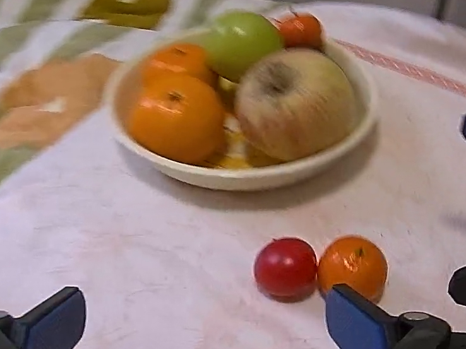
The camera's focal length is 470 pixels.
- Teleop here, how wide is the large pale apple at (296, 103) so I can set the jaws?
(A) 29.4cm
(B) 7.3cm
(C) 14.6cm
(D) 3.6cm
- (B) 7.3cm
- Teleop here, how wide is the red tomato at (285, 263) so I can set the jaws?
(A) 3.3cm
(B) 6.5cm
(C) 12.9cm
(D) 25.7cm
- (A) 3.3cm
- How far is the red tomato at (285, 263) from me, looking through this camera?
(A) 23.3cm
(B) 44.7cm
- (A) 23.3cm
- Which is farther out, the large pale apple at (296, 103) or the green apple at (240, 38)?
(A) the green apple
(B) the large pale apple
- (A) the green apple
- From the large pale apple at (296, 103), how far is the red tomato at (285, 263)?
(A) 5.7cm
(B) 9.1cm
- (B) 9.1cm
